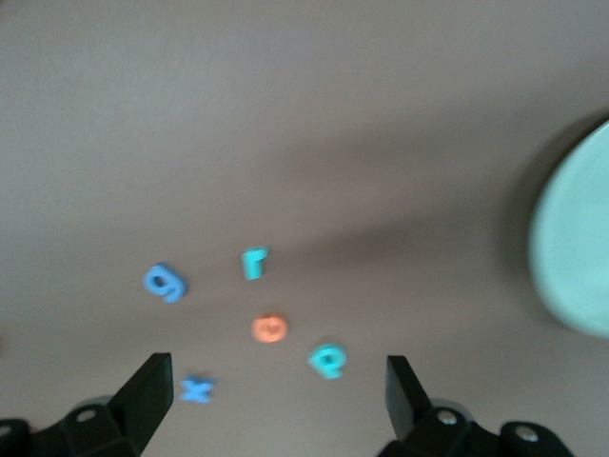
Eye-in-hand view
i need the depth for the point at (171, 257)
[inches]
Estimated at 12.1in.
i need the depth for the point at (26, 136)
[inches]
Estimated at 10.9in.
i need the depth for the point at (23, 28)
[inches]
Estimated at 10.0in.
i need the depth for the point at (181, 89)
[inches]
Estimated at 10.5in.
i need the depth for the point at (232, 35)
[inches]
Estimated at 10.1in.
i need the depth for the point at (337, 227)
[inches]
Estimated at 11.9in.
